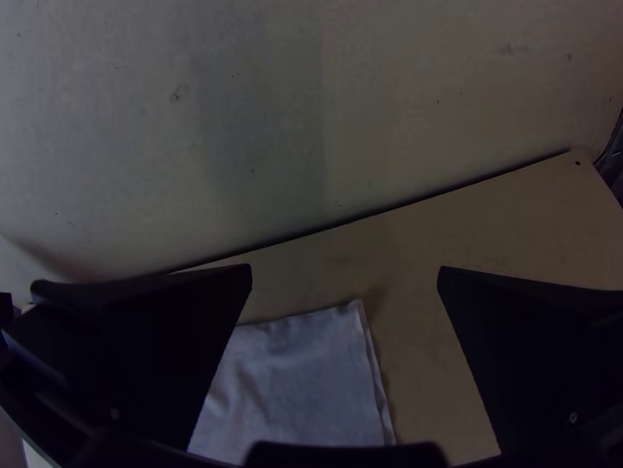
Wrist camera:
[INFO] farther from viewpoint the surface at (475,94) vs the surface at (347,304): The surface at (347,304).
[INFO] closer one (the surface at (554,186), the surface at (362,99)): The surface at (362,99).
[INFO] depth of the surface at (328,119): 8.5 in.
